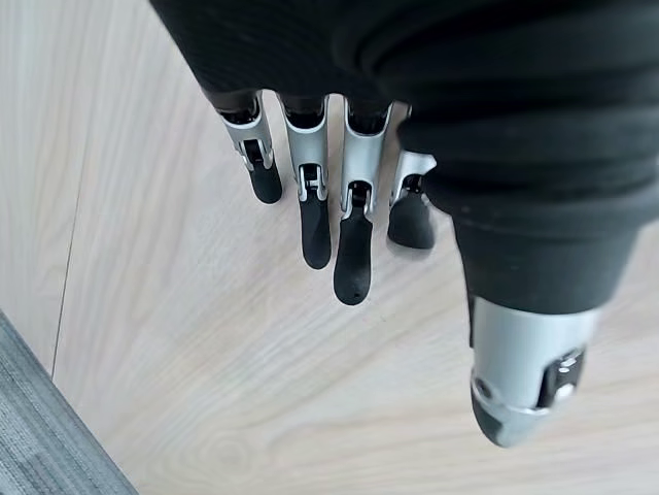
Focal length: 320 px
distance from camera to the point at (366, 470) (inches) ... 9.5
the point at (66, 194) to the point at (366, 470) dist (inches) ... 12.6
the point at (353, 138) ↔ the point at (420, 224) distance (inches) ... 1.9
